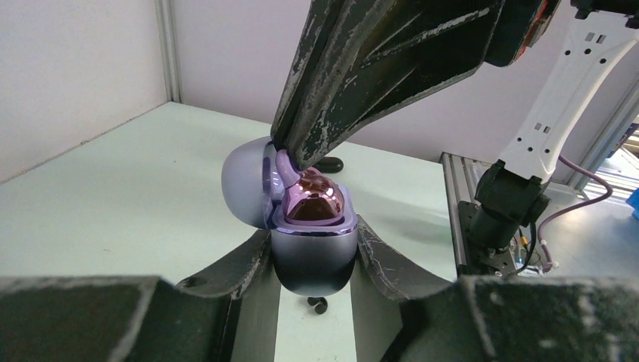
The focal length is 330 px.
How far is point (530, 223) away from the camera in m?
0.449

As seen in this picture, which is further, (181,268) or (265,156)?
(181,268)

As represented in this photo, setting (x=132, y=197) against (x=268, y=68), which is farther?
(x=268, y=68)

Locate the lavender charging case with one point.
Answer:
(313, 264)

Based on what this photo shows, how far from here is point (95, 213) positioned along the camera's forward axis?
474 millimetres

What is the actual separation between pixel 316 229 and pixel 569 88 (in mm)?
421

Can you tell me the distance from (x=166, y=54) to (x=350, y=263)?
0.891 metres

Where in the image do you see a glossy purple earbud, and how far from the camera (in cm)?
(313,200), 9.7 cm

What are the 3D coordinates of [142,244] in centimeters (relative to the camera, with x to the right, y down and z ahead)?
(-24.4, 8.6, 43.8)

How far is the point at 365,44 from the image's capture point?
0.087 meters

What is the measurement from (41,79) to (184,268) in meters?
0.428

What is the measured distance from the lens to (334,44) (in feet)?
0.281

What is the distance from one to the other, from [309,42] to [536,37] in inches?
3.31

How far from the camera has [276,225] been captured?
0.096m

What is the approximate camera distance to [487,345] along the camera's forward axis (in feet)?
0.097

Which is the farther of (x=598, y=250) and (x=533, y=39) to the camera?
(x=598, y=250)

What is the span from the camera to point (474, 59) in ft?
0.377

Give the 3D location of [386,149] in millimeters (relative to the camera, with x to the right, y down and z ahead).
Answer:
(163, -80, 824)

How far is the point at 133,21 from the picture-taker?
696mm
